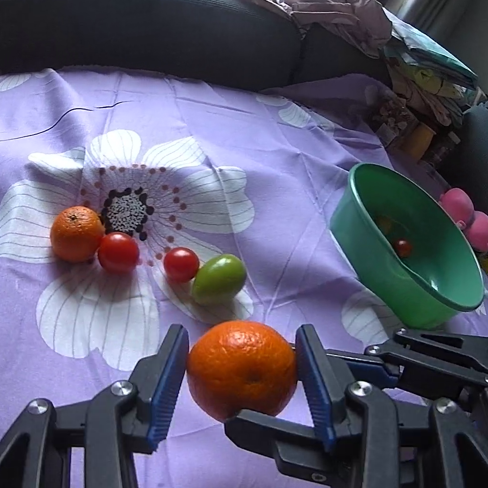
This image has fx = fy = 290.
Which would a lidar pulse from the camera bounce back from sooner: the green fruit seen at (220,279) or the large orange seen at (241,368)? the large orange
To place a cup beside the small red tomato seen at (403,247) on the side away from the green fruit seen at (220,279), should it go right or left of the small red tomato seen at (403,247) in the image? right
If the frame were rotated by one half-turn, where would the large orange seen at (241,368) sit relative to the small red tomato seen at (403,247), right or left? right
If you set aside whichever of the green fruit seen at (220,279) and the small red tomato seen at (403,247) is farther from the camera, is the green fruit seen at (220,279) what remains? yes
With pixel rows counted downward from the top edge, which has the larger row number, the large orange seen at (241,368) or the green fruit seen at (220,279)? the large orange
